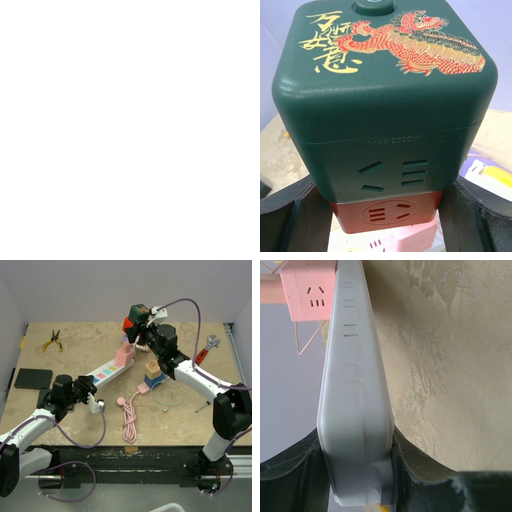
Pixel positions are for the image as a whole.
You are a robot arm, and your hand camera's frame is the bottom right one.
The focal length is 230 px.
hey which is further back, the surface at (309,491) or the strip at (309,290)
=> the strip at (309,290)
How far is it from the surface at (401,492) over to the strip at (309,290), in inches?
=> 9.5 inches
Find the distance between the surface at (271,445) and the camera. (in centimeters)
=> 52.8 centimeters
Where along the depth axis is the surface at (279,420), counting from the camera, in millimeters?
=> 536 millimeters
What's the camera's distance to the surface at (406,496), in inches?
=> 2.7 inches
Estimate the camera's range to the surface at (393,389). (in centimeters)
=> 33.6 centimeters
